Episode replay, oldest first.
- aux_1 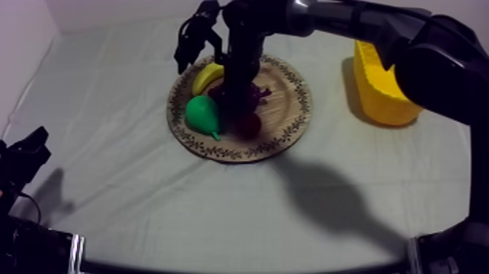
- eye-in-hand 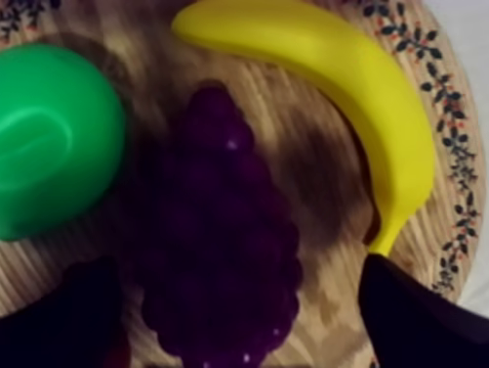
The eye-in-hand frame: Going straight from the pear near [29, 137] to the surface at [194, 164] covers 57 millimeters.
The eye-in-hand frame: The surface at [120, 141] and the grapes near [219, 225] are 44 millimeters apart.
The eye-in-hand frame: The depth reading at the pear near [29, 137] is 94 millimeters.
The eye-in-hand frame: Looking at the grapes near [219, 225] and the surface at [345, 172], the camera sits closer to the grapes near [219, 225].
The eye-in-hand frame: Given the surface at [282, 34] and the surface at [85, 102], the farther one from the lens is the surface at [282, 34].
